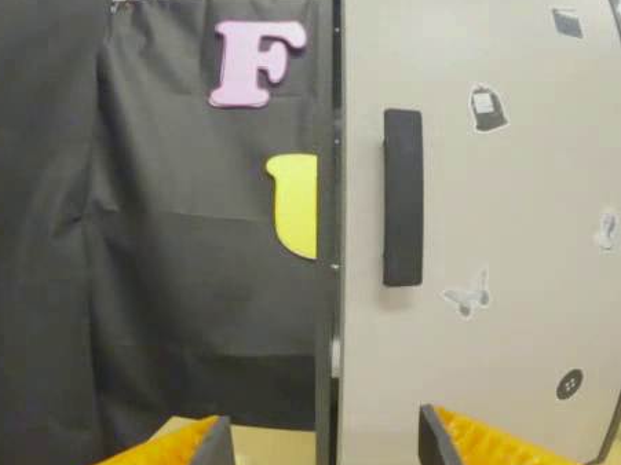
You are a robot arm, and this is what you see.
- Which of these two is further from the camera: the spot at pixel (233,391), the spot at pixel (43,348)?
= spot at pixel (233,391)
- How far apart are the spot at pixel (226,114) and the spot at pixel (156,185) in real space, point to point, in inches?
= 12.3
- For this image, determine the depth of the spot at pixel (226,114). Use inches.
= 47.7
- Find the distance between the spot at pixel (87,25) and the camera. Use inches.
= 42.1
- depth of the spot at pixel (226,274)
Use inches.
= 43.4
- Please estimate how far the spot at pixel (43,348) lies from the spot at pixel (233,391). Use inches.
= 19.7
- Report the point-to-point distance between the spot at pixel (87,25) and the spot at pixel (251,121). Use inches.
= 24.7
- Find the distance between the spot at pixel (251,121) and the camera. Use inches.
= 47.8
